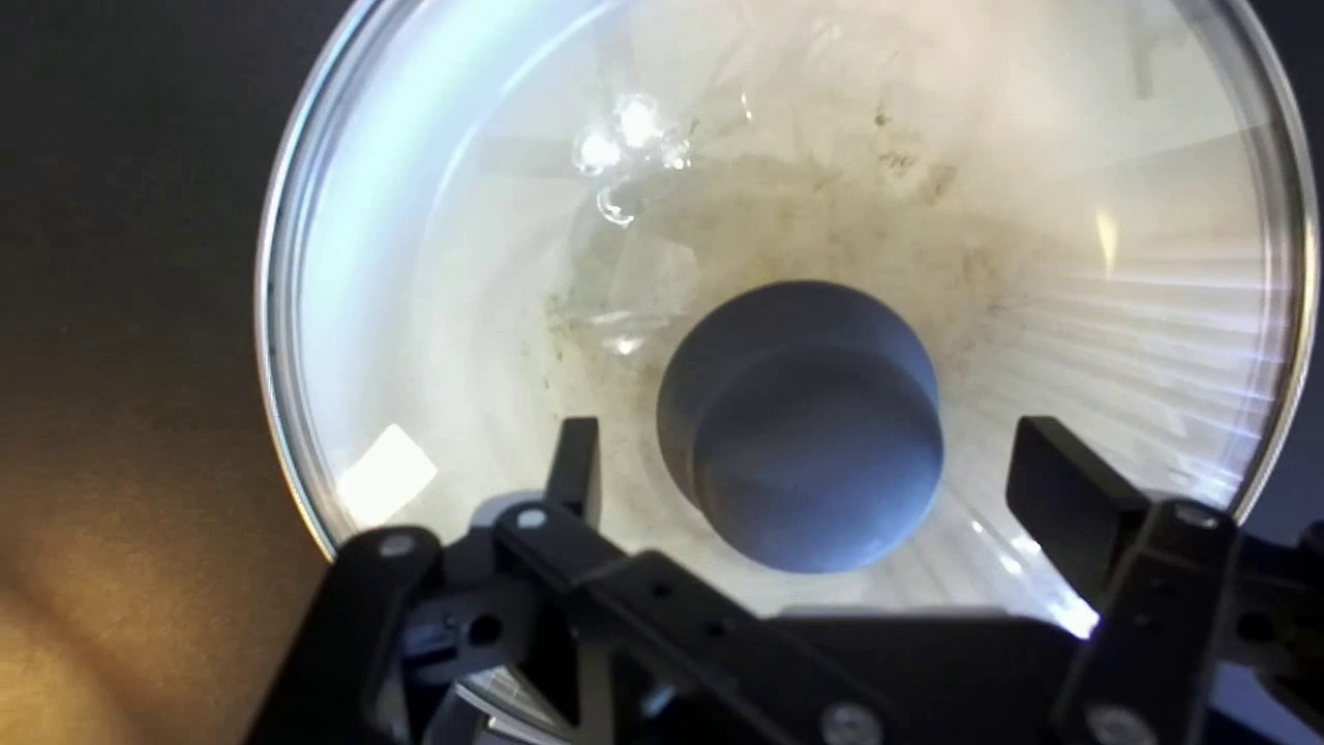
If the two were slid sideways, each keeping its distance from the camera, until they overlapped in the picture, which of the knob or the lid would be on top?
The knob
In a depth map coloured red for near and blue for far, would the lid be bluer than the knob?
Yes
